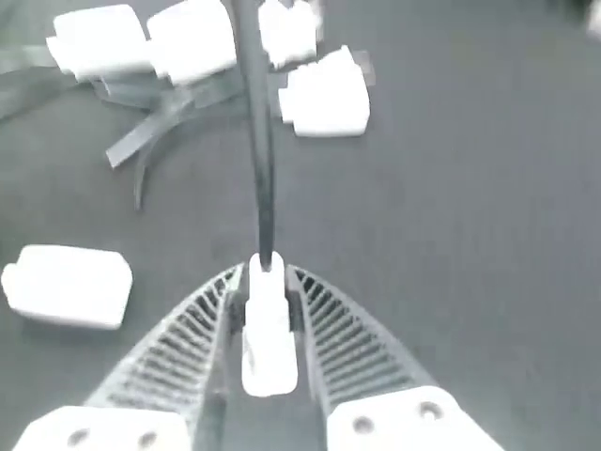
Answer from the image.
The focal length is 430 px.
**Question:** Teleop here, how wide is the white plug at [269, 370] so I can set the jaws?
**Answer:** Probably around 12 mm.

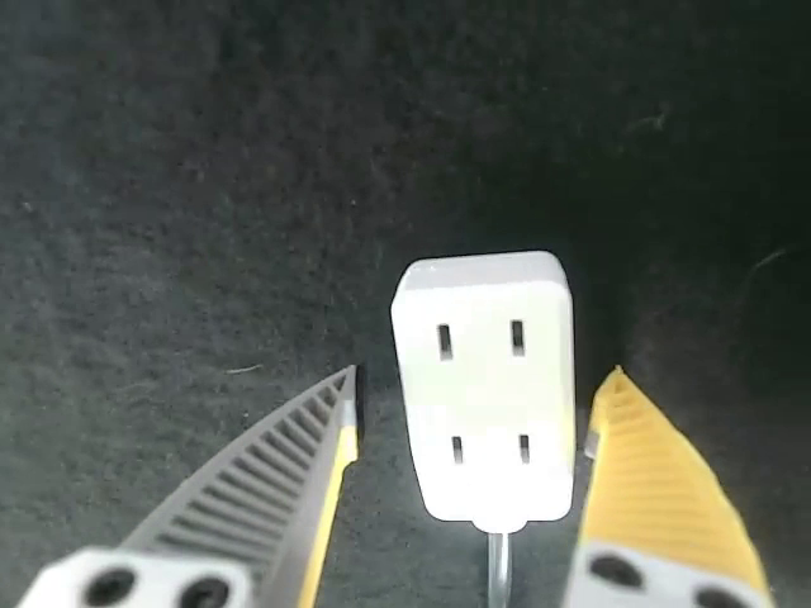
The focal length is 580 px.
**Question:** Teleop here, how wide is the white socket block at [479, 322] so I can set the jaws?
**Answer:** Probably around 29 mm.

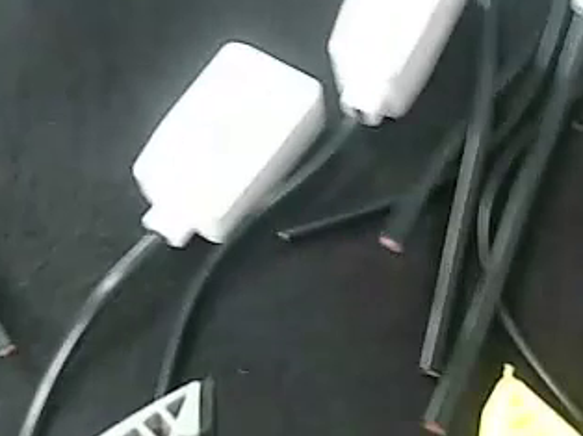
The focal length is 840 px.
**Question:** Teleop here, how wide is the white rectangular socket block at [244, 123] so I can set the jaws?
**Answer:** Probably around 31 mm.

